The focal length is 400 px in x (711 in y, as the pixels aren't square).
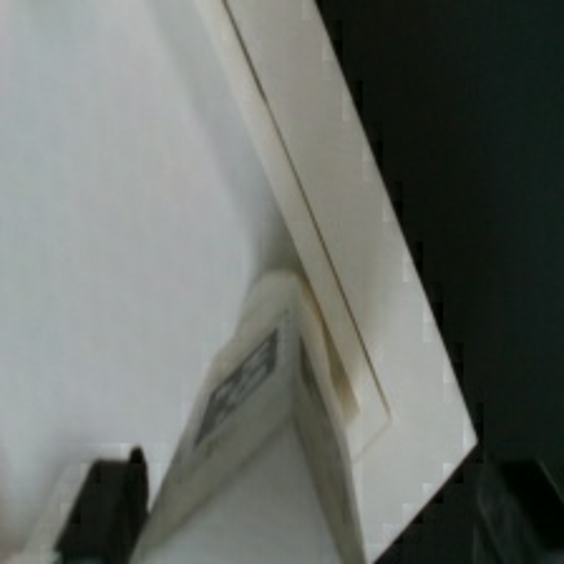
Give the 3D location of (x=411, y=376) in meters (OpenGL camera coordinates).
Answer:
(0.040, -0.018, -0.127)

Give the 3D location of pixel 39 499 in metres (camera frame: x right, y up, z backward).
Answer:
(-0.099, -0.050, -0.159)

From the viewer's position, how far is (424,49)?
5.56 inches

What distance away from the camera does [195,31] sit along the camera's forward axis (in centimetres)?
13.9

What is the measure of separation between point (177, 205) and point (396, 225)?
0.078 m

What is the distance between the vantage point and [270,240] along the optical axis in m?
0.147

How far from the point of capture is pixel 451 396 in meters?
0.128

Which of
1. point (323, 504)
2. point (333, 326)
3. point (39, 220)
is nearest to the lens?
point (323, 504)

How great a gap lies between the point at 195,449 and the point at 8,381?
114 millimetres

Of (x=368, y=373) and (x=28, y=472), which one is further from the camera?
(x=28, y=472)

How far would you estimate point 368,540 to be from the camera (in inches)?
5.26

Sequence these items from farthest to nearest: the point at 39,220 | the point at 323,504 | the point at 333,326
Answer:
the point at 39,220, the point at 333,326, the point at 323,504

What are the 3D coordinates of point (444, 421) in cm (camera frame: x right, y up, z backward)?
(5.1, -2.6, -12.9)

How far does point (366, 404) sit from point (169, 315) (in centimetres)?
7.5

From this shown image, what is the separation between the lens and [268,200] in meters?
0.146

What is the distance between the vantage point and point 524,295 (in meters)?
0.151

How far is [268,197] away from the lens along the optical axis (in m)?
0.145

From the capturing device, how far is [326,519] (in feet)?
0.204

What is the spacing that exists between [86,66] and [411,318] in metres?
0.121

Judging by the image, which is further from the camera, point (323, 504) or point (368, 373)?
point (368, 373)

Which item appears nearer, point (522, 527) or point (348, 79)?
point (522, 527)

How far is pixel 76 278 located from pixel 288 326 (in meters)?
0.093

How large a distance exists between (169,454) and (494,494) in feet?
0.386
